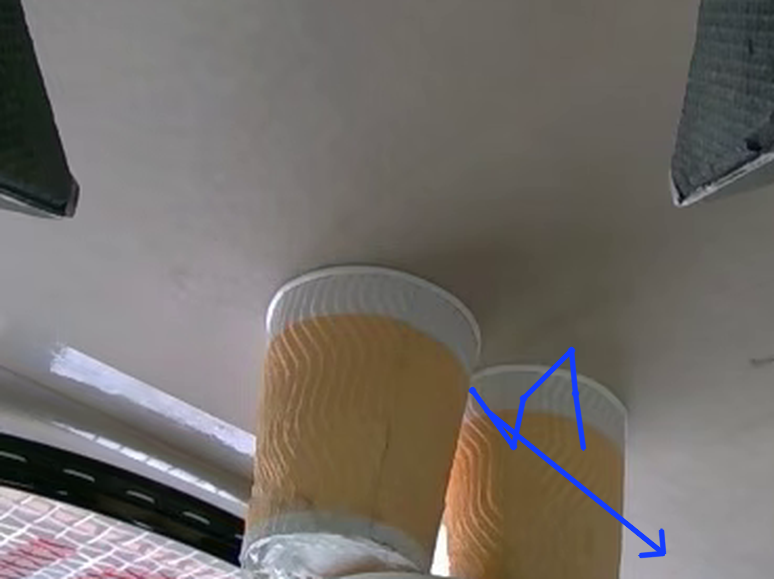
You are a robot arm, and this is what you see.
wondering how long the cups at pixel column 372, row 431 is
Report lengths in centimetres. 8.9 cm
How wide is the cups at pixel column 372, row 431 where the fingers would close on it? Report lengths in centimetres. 5.9 cm
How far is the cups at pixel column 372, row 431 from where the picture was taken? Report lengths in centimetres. 23.3 cm
